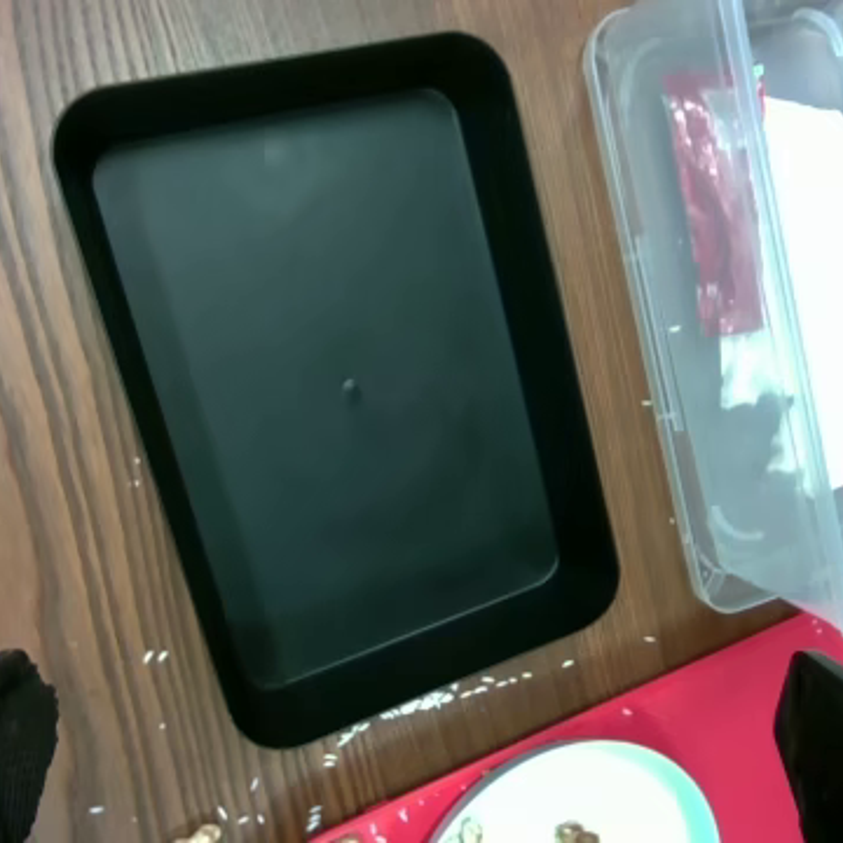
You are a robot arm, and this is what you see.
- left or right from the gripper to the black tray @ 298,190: left
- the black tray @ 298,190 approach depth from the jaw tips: 0.280 metres
